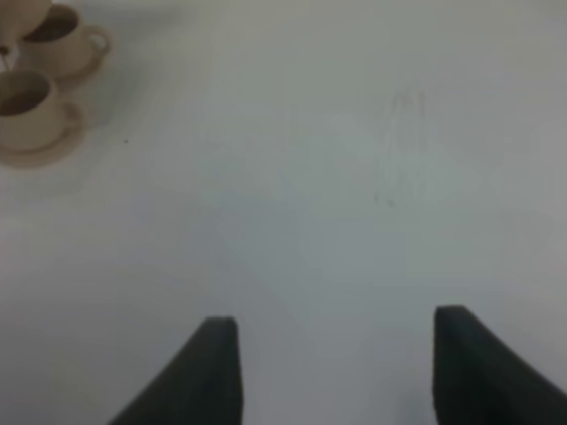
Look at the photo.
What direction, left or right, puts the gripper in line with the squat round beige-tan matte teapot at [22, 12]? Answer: Left.
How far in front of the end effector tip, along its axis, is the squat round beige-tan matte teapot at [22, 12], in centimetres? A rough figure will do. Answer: About 31 centimetres.
